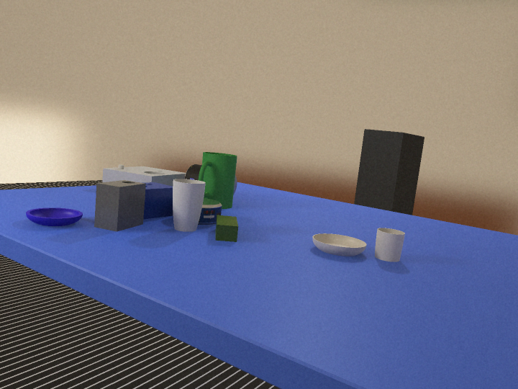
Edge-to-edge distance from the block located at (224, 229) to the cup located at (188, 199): 27 millimeters
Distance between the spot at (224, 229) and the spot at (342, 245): 193 millimeters
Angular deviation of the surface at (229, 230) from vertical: 0°
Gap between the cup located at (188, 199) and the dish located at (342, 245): 184 millimeters
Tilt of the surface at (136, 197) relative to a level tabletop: 90°
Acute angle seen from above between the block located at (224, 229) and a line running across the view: 85°
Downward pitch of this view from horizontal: 8°
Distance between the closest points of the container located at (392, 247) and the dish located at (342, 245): 13 millimeters
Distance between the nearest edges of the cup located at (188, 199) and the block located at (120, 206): 44 millimeters
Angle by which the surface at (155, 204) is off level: 90°
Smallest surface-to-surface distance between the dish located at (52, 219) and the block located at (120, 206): 22 millimeters
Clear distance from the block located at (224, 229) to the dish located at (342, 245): 117 millimeters
